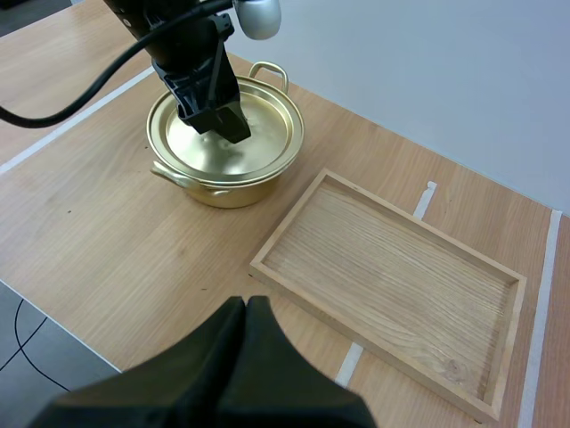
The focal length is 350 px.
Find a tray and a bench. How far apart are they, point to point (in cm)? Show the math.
Tray: at (392, 277), depth: about 37.6 cm
Bench: at (108, 259), depth: about 35.7 cm
Difference across the image: about 30.2 cm
Depth difference = 37.6 - 35.7 = 1.9 cm
Straight-line distance = sqrt(difference across the image^2 + depth difference^2) = sqrt(30.2^2 + 1.9^2) = 30.3 cm
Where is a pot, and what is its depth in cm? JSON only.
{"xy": [223, 195], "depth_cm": 36.9}
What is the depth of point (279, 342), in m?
0.082
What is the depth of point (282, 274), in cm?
36.4
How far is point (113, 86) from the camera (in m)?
0.497
